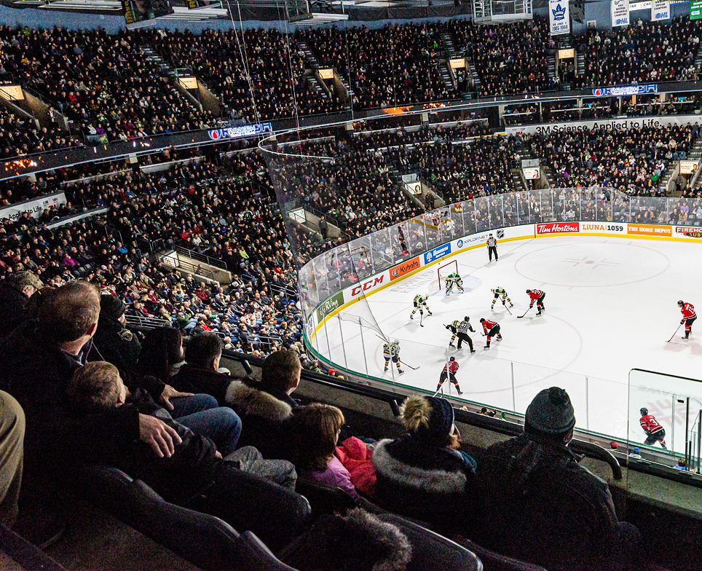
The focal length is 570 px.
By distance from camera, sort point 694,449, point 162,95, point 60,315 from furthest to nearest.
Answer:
point 162,95 → point 694,449 → point 60,315

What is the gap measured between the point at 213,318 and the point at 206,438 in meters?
11.9

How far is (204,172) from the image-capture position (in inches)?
988

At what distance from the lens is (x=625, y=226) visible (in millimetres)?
24422

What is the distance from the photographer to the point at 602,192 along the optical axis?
24.8 meters

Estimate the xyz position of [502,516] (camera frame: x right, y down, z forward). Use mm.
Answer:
(627, 957, 2379)

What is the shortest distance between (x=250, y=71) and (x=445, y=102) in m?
10.8

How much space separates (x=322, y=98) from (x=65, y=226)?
1575 cm

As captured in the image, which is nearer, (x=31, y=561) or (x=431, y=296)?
(x=31, y=561)

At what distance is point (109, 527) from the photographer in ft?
7.35

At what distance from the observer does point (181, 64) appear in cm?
2600

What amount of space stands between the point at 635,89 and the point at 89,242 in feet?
93.0

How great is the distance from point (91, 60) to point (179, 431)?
23.6 meters

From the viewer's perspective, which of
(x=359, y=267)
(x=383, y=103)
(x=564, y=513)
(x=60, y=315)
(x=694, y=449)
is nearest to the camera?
(x=564, y=513)

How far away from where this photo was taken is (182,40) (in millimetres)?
26844

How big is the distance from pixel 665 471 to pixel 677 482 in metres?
0.12

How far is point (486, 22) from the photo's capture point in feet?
88.8

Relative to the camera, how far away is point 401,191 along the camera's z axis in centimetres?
2580

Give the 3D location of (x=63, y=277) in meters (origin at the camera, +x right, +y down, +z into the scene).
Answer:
(-7.23, -0.21, 14.42)

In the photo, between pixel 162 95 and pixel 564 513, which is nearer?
pixel 564 513

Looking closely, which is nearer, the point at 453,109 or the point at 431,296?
the point at 431,296

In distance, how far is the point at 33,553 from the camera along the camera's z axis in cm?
174

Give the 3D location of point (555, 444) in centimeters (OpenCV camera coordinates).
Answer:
(85, 66, 238)
